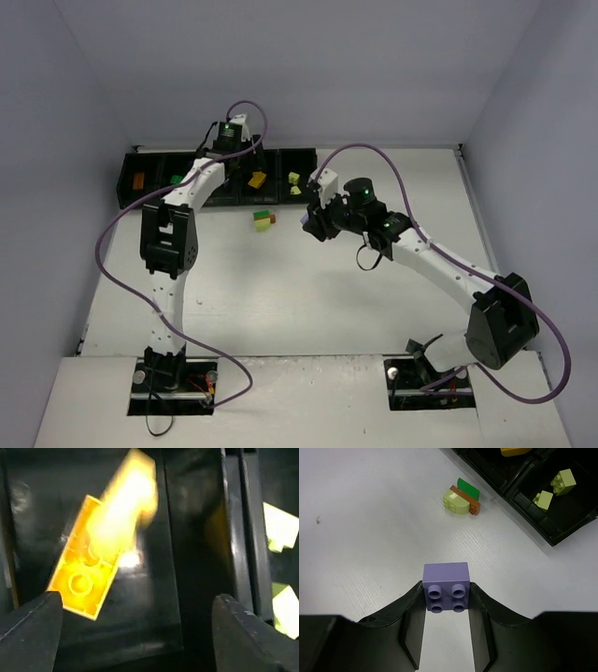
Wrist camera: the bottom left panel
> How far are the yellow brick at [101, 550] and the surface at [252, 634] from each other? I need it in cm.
12.5cm
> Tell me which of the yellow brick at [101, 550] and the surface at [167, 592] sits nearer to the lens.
the yellow brick at [101, 550]
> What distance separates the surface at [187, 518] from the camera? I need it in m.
0.226m
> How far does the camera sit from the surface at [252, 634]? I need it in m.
0.099m
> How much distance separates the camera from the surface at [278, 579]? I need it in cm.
27.9cm
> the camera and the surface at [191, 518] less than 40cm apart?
yep
